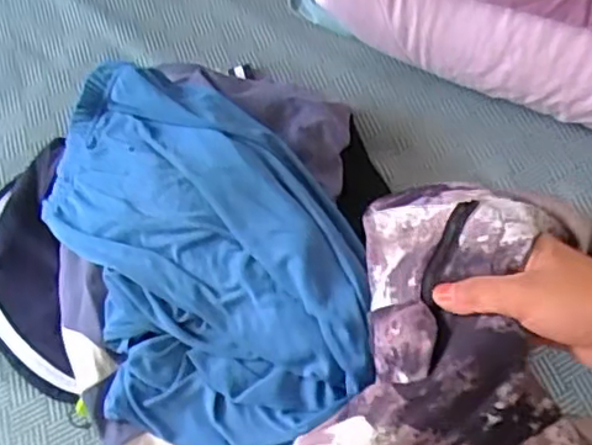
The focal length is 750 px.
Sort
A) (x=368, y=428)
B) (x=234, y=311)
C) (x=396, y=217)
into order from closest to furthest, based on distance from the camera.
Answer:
(x=368, y=428)
(x=396, y=217)
(x=234, y=311)

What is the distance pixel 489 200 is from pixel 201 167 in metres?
0.277

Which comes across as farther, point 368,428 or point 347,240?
point 347,240

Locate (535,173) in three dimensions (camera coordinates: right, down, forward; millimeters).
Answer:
(258, -53, 805)

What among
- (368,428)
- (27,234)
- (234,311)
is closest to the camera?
(368,428)

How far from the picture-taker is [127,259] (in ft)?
2.223

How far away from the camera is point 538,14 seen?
71.9 centimetres

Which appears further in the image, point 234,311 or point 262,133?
point 262,133

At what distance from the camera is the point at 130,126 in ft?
2.394

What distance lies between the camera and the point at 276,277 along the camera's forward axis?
0.643 m

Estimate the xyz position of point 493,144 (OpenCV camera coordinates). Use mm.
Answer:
(219, -86, 828)

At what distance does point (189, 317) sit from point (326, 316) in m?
0.123

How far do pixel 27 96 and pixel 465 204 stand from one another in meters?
0.604

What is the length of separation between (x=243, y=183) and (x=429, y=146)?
26.3cm

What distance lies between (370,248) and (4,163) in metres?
0.480

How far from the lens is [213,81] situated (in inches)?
29.71

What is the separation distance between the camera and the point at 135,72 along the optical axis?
0.708m

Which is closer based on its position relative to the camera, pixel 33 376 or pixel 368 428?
pixel 368 428

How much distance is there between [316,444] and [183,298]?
22.5cm

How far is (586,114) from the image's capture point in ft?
2.543

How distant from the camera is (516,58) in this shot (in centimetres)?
76.1

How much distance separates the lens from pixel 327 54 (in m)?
0.901

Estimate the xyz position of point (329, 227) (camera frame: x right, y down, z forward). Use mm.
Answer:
(30, 4, 673)
